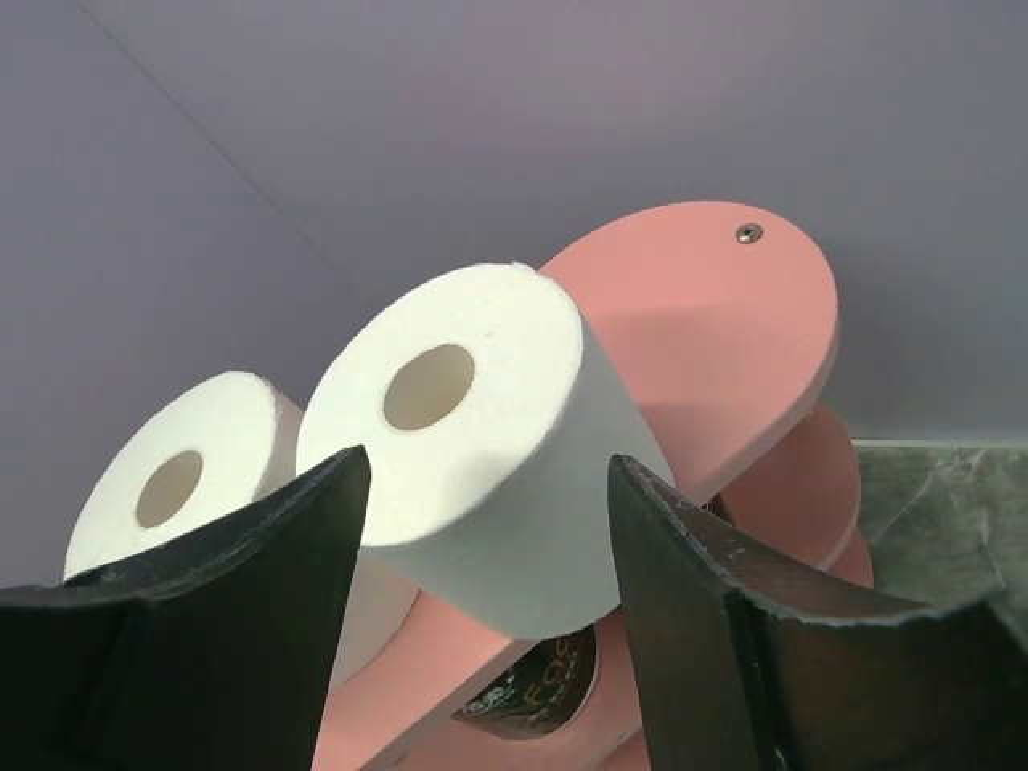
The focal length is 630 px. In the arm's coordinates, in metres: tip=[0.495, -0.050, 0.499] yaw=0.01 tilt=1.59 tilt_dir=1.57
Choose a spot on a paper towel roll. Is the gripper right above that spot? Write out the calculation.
Paper towel roll: pixel (490, 410)
Where the gripper would land: (520, 503)
Offset right in the picture ≈ -0.010 m
Offset up in the picture ≈ 0.033 m
Picture right, in the arm's axes = (cos(yaw), sin(yaw)) = (cos(0.01), sin(0.01)) = (1.000, 0.010)
Picture up, in the arm's axes = (-sin(yaw), cos(yaw)) = (-0.010, 1.000)
Move = offset right · picture right + offset up · picture up = -0.010 · (1.000, 0.010) + 0.033 · (-0.010, 1.000) = (-0.010, 0.033) m
Goal = tip + move = (0.495, -0.050) + (-0.010, 0.033) = (0.485, -0.017) m
Length of the move = √((-0.010)² + 0.033²) = 0.034 m
Lined up (within 0.02 m)? 0.034 ≥ 0.02, so no
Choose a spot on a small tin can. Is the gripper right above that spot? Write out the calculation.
Small tin can: pixel (537, 697)
Where the gripper would land: (520, 503)
Offset right in the picture ≈ -0.085 m (as if seen from straight overhead; perspective puts the point's pixel right of the landing spot)
Offset up in the picture ≈ 0.013 m (as if seen from straight overhead; perspective puts the point's pixel below the landing spot)
Picture right, in the arm's axes = (cos(yaw), sin(yaw)) = (cos(0.01), sin(0.01)) = (1.000, 0.010)
Picture up, in the arm's axes = (-sin(yaw), cos(yaw)) = (-0.010, 1.000)
Move = offset right · picture right + offset up · picture up = -0.085 · (1.000, 0.010) + 0.013 · (-0.010, 1.000) = (-0.085, 0.012) m
Goal = tip + move = (0.495, -0.050) + (-0.085, 0.012) = (0.410, -0.038) m
Length of the move = √((-0.085)² + 0.012²) = 0.086 m
Lined up (within 0.02 m)? 0.086 ≥ 0.02, so no
